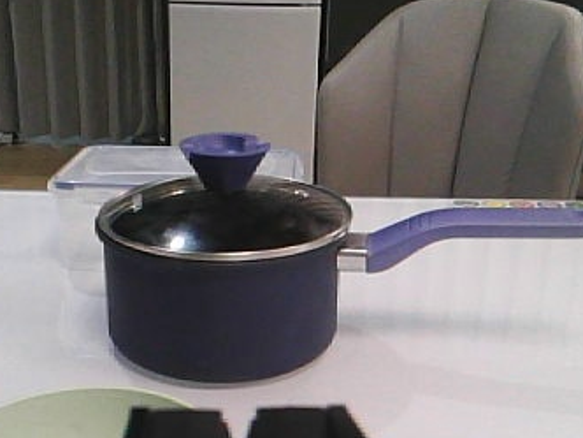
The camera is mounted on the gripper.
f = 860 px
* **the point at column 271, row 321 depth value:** 0.534 m
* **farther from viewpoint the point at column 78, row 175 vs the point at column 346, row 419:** the point at column 78, row 175
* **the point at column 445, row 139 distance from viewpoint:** 1.652 m
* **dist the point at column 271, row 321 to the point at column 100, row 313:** 0.169 m
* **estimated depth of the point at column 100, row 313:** 0.640 m
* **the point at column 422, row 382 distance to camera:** 0.559 m
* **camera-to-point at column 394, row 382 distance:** 0.558 m
